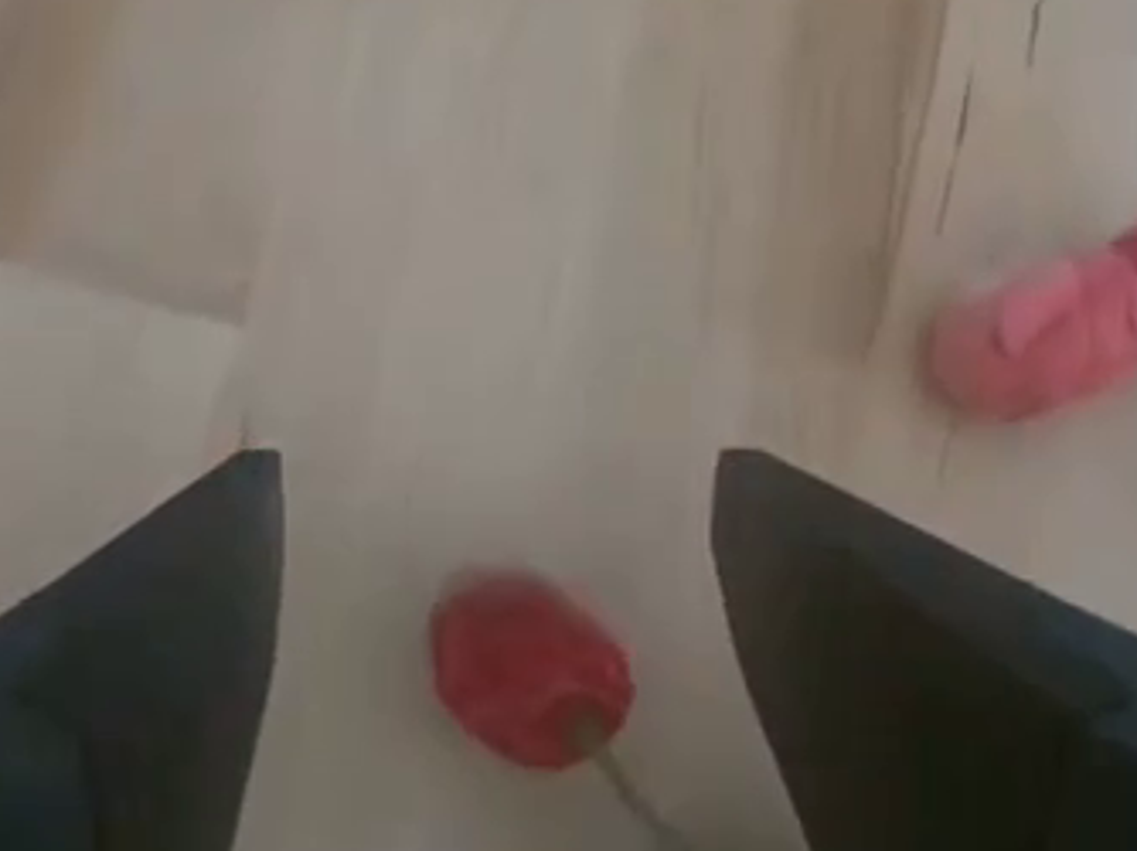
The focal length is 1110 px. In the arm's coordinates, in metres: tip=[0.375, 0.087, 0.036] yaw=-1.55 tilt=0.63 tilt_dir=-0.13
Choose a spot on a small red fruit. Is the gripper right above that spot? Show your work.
Small red fruit: at (536, 685)
Going straight down, the gripper lands at: (449, 514)
Offset right in the image ≈ 0.009 m
Offset up in the image ≈ -0.021 m
Image right, in the arm's axes = (cos(yaw), sin(yaw)) = (cos(-1.55), sin(-1.55)) = (0.021, -1.000)
Image up, in the arm's axes = (-sin(yaw), cos(yaw)) = (1.000, 0.021)
Move = offset right · image right + offset up · image up = 0.009 · (0.021, -1.000) + (-0.021) · (1.000, 0.021) = (-0.021, -0.009) m
Goal = tip + move = (0.375, 0.087) + (-0.021, -0.009) = (0.354, 0.078) m
Length of the move = √((-0.021)² + (-0.009)²) = 0.023 m
Lined up (within 0.02 m)? 0.023 ≥ 0.02, so no
